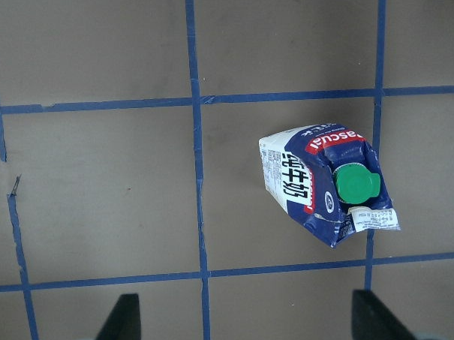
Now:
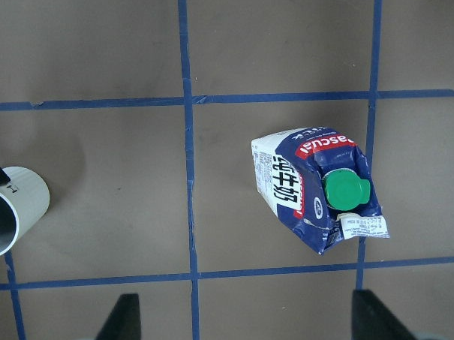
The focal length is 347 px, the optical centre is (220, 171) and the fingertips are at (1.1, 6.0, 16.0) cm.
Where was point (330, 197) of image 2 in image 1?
[341, 191]
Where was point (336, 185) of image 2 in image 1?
[347, 179]
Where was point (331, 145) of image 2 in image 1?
[340, 140]
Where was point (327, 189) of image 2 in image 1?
[338, 183]
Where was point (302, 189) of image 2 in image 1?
[312, 184]
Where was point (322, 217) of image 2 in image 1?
[333, 211]
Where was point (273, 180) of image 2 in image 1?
[282, 177]
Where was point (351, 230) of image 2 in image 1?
[362, 222]
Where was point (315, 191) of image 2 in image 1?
[326, 186]
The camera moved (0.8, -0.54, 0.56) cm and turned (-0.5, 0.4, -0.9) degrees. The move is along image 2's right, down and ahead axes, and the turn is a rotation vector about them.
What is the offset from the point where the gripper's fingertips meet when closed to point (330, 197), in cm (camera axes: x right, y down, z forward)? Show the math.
In image 1: (341, 191)
Lens distortion: small
Without the rotation = (341, 191) rotated by (0.5, -0.4, 0.9) degrees = (338, 190)
Shift in x = 338 - 330 = 8 px, too small to triangulate
Depth: about 26.9 cm
Right of the camera = (x - centre x) * depth / focal length = (330 - 220) * 26.9 / 347 = 8.5 cm
Down from the camera = (y - centre y) * depth / focal length = (197 - 171) * 26.9 / 347 = 2.0 cm
From the fingertips = (right, down, depth) - fingertips = (8.5, 2.0, 26.9) - (1.1, 6.0, 16.0) = (7.4, -4.0, 10.9) cm
Between the fingers? no
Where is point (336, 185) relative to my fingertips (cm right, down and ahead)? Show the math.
In image 1: (347, 179)
Lens distortion: small
Without the rotation = (347, 179) rotated by (0.5, -0.4, 0.9) degrees = (344, 178)
Shift in x = 344 - 336 = 8 px, too small to triangulate
Depth: about 26.8 cm
Right of the camera = (x - centre x) * depth / focal length = (336 - 220) * 26.8 / 347 = 9.0 cm
Down from the camera = (y - centre y) * depth / focal length = (185 - 171) * 26.8 / 347 = 1.1 cm
From the fingertips = (right, down, depth) - fingertips = (9.0, 1.1, 26.8) - (1.1, 6.0, 16.0) = (7.9, -4.9, 10.8) cm
Between the fingers? no
